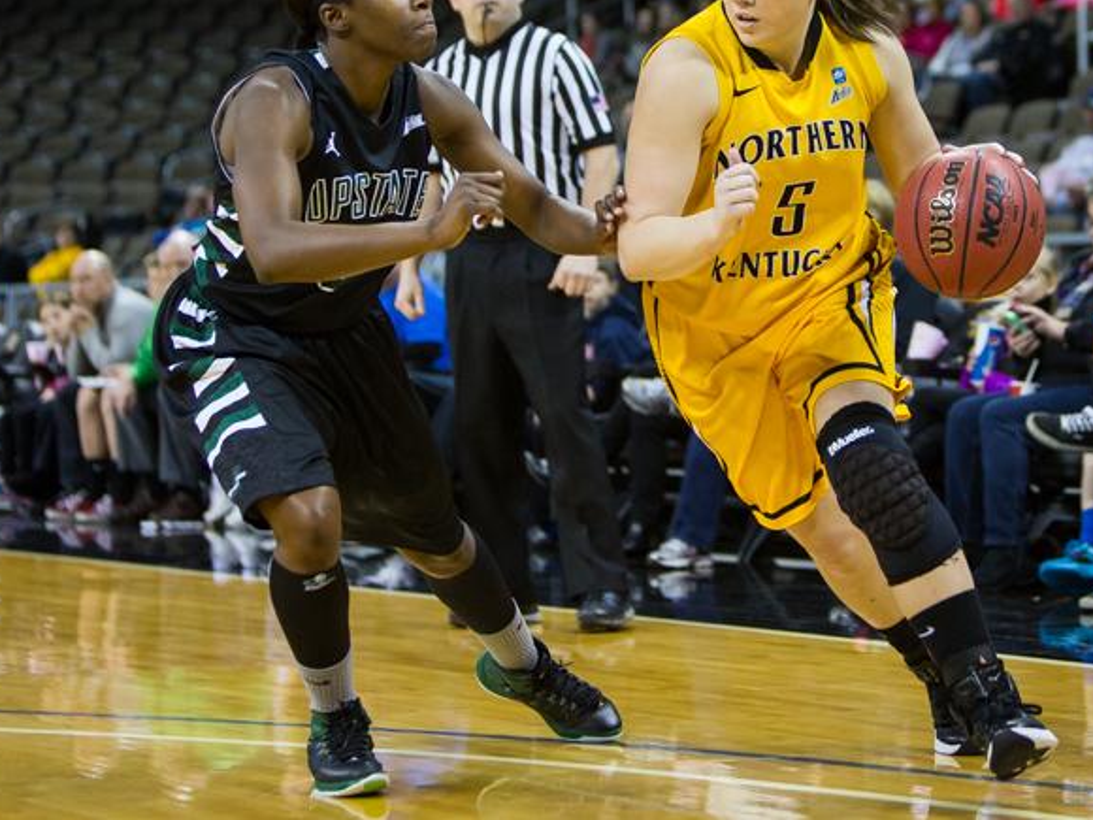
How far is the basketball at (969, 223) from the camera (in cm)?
364.3
